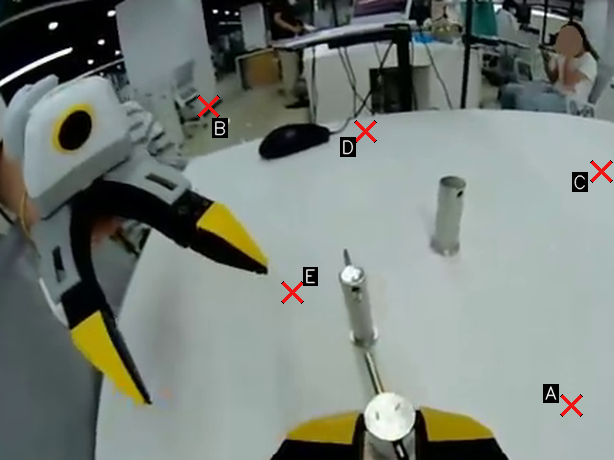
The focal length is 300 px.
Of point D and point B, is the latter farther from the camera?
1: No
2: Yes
2

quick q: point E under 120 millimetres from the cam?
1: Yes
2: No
2

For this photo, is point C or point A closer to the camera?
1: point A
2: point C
1

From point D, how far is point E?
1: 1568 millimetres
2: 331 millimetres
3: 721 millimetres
2

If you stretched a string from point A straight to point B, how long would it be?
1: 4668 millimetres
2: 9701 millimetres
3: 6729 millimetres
1

